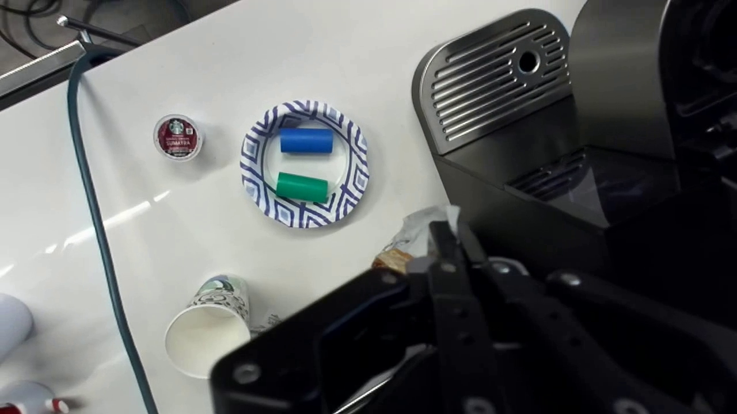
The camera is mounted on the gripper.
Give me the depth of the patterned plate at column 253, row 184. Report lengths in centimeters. It's roughly 49.1 centimeters from the lens.
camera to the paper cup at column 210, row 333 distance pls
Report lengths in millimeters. 518 millimeters from the camera.
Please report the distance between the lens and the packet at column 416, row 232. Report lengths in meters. Roughly 0.172 meters from the viewpoint.
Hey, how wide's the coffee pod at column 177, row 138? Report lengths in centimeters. 5.0 centimeters, roughly.
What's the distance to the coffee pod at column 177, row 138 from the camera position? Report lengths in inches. It's 17.8 inches away.
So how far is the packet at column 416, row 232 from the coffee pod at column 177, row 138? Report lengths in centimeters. The distance is about 37.1 centimeters.
